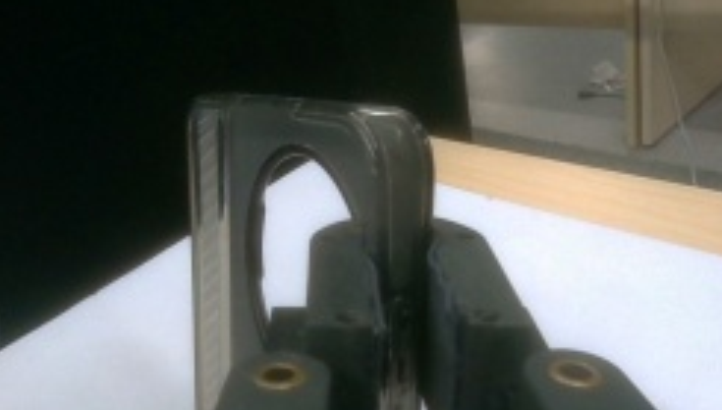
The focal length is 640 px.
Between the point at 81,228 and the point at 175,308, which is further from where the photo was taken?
the point at 81,228

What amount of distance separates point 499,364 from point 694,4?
1703mm

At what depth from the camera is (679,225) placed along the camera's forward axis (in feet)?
1.417

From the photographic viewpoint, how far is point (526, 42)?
264.7 cm

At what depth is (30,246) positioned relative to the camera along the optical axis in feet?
3.807

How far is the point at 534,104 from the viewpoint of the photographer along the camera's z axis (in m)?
2.160

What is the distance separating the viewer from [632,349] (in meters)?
0.326

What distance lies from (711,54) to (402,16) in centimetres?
100.3

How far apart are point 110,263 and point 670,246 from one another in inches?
44.79

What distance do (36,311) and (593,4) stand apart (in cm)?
149.0

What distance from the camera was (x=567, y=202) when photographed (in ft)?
1.586

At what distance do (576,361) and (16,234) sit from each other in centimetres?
125.2

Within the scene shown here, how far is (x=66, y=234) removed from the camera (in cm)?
120.4

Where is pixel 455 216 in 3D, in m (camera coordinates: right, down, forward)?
(0.067, 0.009, 0.466)

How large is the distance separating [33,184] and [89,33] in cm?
29.7

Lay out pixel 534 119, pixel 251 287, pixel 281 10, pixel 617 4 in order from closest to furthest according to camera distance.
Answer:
pixel 251 287 → pixel 281 10 → pixel 617 4 → pixel 534 119

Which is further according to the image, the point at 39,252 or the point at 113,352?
the point at 39,252

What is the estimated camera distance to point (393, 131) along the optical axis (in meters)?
0.105

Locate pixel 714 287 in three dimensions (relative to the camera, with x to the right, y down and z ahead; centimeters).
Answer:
(19.0, 4.5, 35.0)

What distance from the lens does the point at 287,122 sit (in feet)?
0.401

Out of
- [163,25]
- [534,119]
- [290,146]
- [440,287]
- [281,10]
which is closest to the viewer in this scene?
[440,287]

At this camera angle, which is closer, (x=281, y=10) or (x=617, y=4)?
(x=281, y=10)

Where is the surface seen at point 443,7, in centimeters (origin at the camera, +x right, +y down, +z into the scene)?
(17.3, -41.8, 138.4)
